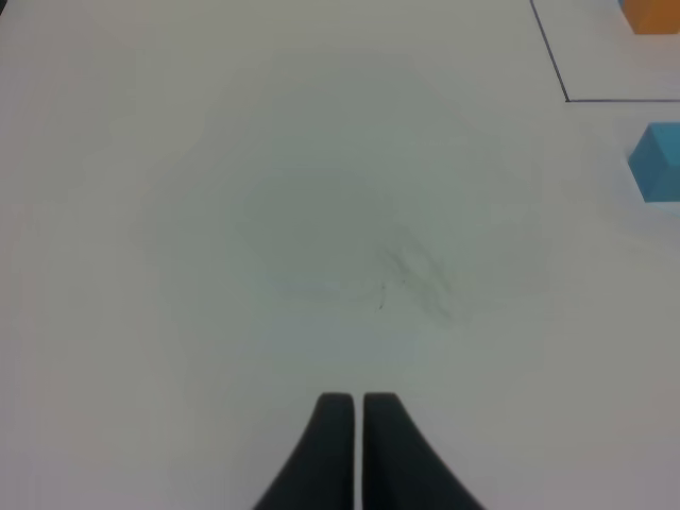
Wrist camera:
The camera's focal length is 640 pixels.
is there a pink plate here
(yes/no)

No.

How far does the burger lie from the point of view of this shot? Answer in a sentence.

I don't see any burger in this image.

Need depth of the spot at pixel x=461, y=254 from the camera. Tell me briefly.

Depth: 429 mm.

